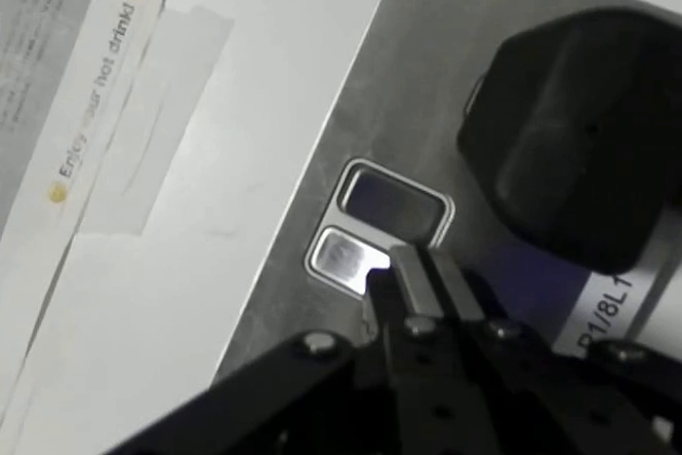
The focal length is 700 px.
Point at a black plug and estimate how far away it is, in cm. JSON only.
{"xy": [602, 89], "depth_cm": 13.7}
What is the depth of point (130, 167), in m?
0.198
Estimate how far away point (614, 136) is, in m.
0.137
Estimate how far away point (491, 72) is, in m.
0.154
